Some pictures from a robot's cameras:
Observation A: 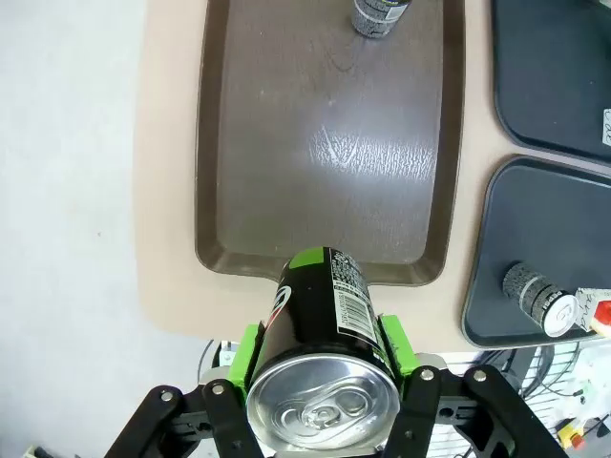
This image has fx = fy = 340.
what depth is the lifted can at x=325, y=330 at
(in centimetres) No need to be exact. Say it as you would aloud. Eleven centimetres.
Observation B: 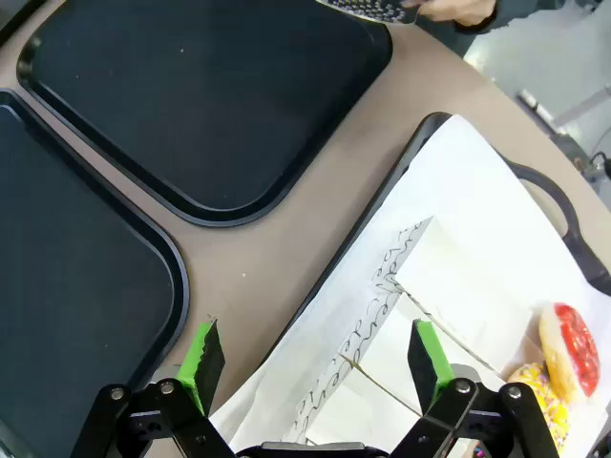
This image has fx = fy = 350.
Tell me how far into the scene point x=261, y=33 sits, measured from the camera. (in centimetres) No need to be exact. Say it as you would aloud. Twenty-four centimetres.
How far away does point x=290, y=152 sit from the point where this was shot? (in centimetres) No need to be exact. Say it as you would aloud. Twenty-two centimetres.
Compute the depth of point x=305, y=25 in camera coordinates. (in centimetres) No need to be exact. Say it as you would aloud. Twenty-four centimetres.
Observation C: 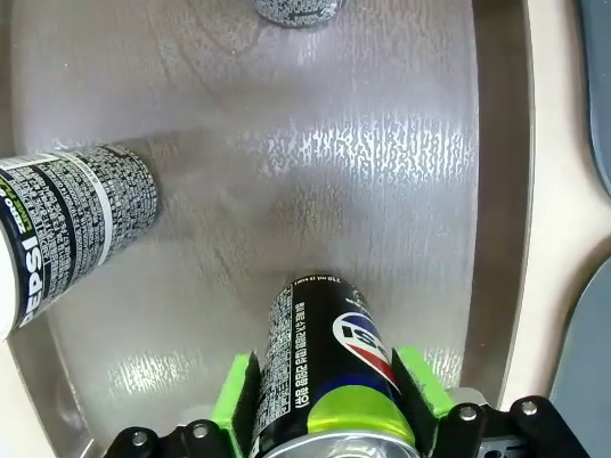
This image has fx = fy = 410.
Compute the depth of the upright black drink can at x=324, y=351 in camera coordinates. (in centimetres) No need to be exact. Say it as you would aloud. Thirteen centimetres.
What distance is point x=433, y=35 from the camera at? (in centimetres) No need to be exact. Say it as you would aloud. Eighteen centimetres.
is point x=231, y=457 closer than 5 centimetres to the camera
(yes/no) No.
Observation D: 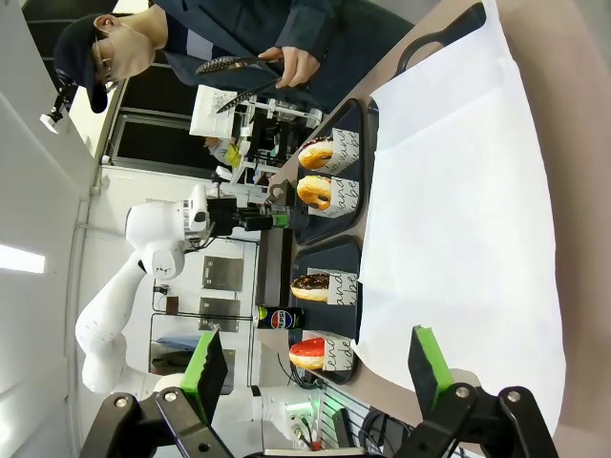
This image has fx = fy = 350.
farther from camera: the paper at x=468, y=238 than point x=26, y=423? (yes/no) No.
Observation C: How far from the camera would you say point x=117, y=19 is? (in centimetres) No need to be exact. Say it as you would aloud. Seventeen centimetres.
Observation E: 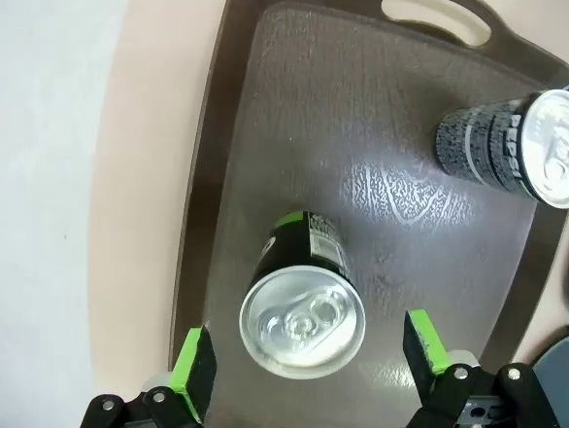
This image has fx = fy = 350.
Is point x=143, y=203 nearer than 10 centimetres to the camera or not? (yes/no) No.
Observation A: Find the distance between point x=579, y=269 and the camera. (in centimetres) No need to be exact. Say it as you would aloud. Forty-two centimetres.
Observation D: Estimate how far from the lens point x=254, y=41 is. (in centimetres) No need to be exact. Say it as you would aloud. Sixty-one centimetres.
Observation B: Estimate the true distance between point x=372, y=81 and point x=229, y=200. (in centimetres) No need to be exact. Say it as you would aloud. Fourteen centimetres.
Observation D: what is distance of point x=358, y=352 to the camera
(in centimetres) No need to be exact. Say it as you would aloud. Forty-nine centimetres.
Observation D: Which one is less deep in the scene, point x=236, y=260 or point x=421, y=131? Point x=421, y=131.
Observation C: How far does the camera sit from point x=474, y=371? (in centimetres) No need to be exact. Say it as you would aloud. Twenty-two centimetres.
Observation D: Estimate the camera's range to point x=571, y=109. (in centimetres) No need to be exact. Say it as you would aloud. Twenty-two centimetres.
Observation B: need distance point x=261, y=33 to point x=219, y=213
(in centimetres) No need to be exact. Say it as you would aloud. Fifteen centimetres.
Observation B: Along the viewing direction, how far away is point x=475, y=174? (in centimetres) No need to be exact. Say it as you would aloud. Twenty-two centimetres.
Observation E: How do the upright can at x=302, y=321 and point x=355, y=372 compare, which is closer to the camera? The upright can at x=302, y=321.
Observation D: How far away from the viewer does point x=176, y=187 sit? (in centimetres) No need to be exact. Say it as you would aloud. Three hundred fifty-five centimetres.
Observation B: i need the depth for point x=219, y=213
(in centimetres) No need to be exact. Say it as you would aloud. Twenty-two centimetres.
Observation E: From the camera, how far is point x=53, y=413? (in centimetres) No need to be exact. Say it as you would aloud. Thirty-three centimetres.
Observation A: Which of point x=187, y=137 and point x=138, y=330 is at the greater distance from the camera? Point x=138, y=330.
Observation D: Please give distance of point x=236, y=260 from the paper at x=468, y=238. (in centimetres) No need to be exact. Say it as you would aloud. Three hundred forty-three centimetres.
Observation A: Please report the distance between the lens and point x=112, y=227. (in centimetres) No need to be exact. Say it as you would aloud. One hundred seventeen centimetres.
